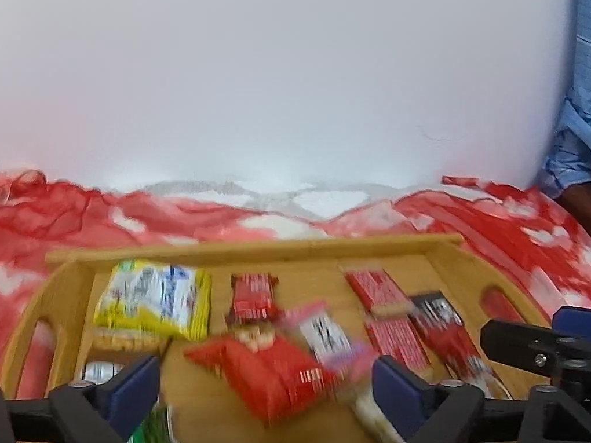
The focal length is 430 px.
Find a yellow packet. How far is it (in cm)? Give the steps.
Pixel: (157, 297)
Opposite edges: (104, 290), (209, 306)
Size in pixels = √((209 − 104)² + (306 − 290)²) = 106 px
True size ≈ 7.7 cm
Distance from the camera = focal length × true size / size in pixels = 430 × 7.7 / 106 = 31.2 cm
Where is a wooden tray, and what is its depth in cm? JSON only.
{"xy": [225, 442], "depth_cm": 22.9}
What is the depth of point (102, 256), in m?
0.341
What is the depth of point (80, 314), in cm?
30.2
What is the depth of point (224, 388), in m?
0.258
